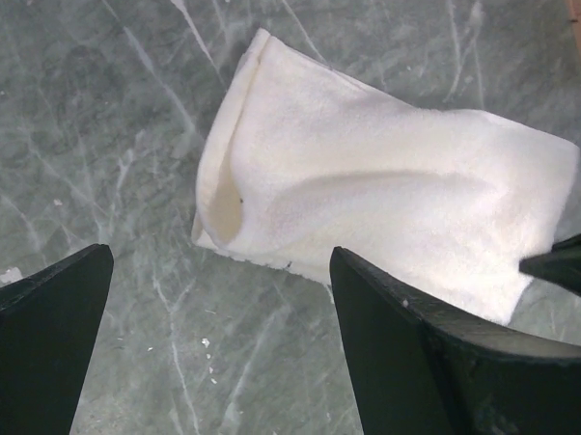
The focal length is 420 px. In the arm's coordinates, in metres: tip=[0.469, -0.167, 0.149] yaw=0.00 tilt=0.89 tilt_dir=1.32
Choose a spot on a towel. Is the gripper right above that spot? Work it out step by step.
Towel: pixel (338, 167)
Spot straight below the gripper: (167, 223)
Gap right in the image ≈ 0.121 m
Gap up in the image ≈ 0.041 m
Image right, in the arm's axes = (cos(yaw), sin(yaw)) = (cos(0.00), sin(0.00)) = (1.000, 0.000)
Image up, in the arm's axes = (-sin(yaw), cos(yaw)) = (0.000, 1.000)
Move = gap right × image right + gap up × image up = 0.121 × (1.000, 0.000) + 0.041 × (0.000, 1.000) = (0.121, 0.041) m
Target = tip + move = (0.469, -0.167) + (0.121, 0.041) = (0.590, -0.126) m
Distance to move = √(0.121² + 0.041²) = 0.128 m
Lined up (within 0.02 m)? 0.128 ≥ 0.02, so no
